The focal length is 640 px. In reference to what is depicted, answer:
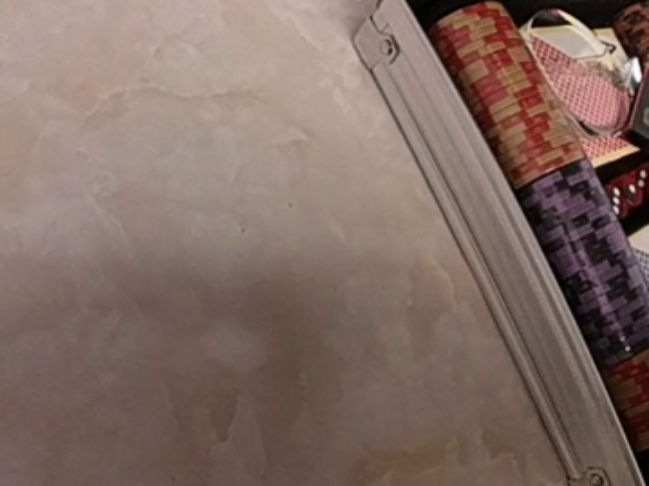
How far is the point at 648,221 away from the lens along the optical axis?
255 mm

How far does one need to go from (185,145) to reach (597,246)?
0.462ft

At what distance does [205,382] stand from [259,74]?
10.7 centimetres

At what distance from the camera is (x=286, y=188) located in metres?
0.21

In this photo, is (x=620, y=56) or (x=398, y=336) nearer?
(x=398, y=336)

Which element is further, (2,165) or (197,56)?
(197,56)

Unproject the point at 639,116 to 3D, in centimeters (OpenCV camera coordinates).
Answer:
(14.4, -5.8, 26.5)

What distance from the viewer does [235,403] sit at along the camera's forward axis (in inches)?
6.87

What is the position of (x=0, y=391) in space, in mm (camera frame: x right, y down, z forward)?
(-83, 38, 147)

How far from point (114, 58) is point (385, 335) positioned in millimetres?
126

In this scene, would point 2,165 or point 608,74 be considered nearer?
point 2,165

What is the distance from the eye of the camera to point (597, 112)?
0.819ft

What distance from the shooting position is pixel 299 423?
0.18 metres

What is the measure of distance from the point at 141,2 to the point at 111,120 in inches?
1.95

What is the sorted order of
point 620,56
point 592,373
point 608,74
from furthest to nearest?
point 620,56 > point 608,74 > point 592,373

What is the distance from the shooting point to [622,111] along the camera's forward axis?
26.1 cm

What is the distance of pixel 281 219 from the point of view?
0.661 ft

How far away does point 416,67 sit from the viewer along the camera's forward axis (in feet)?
0.72

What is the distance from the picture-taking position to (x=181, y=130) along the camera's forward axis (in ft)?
0.64

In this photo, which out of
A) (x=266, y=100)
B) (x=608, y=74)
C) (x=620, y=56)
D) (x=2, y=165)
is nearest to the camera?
(x=2, y=165)

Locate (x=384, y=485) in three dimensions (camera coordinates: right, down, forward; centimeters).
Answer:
(1.8, 7.4, 18.5)

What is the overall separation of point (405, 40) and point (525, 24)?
0.07 metres

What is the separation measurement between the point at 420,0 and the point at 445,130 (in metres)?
0.05
